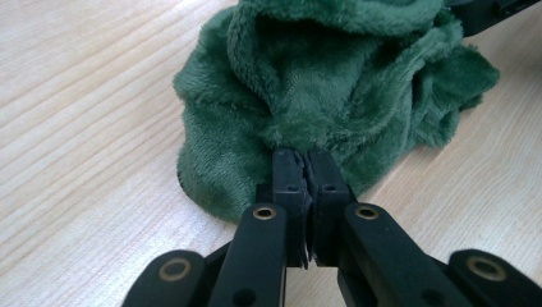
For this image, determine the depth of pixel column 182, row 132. 149 mm
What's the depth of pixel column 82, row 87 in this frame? 153 mm
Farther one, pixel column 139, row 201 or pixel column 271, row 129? pixel column 139, row 201
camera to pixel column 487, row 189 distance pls 154 mm
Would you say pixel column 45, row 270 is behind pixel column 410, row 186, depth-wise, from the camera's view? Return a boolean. false
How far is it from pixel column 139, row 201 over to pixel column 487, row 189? 186 mm
